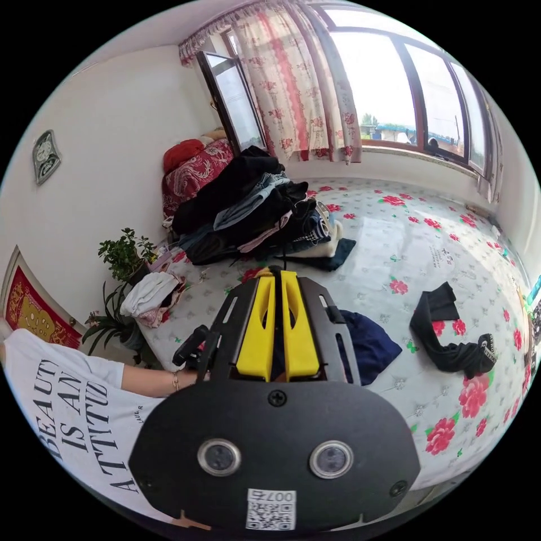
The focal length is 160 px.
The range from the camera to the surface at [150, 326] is 78.8 cm.
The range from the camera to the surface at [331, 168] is 161.4 cm.
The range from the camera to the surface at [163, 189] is 143.7 cm.
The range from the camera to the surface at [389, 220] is 96.2 cm.
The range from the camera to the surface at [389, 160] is 116.7 cm.
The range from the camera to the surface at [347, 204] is 123.6 cm.
